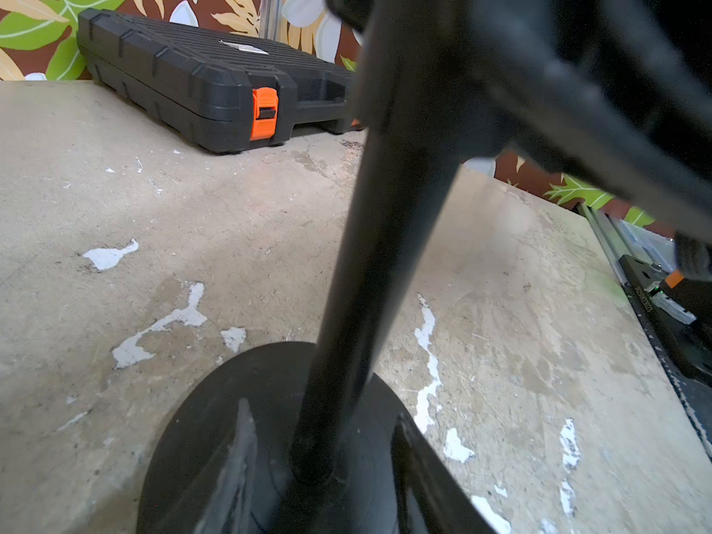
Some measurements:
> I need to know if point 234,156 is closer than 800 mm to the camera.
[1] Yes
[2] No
[1]
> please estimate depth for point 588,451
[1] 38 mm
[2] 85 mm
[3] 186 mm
[3]
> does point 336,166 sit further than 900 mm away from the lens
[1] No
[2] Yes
[1]
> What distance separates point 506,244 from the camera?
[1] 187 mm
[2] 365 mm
[2]
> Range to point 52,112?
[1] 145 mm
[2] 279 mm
[2]
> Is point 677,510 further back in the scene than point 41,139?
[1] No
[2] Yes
[1]
